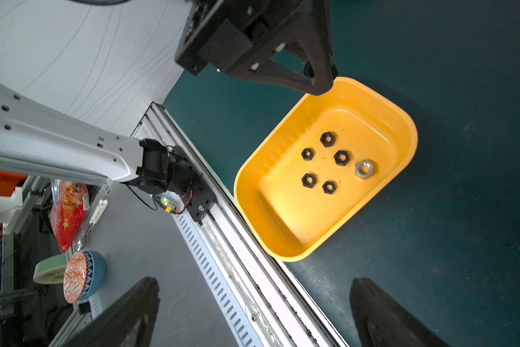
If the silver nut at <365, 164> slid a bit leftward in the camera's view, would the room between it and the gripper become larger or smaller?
smaller
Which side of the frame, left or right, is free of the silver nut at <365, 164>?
left
